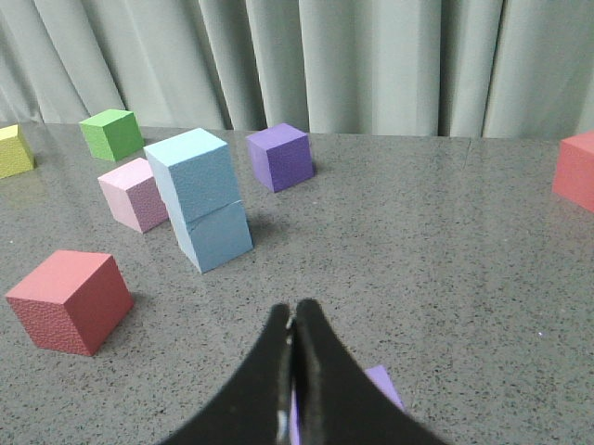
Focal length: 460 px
(1) Quick check: width of the blue block @ (x=190, y=162)? Answer in millimeters. Use a full sentence.
Solution: The blue block @ (x=190, y=162) measures 77 millimetres across.
(2) how far away is the yellow cube from the camera in this shot
Answer in millimeters. Use a full sentence.
Solution: The range from the camera to the yellow cube is 731 millimetres.
(3) how far is it the blue block @ (x=190, y=162) to the yellow cube @ (x=17, y=159)
Answer in millimeters. Use a full sentence.
Solution: The distance from the blue block @ (x=190, y=162) to the yellow cube @ (x=17, y=159) is 481 millimetres.
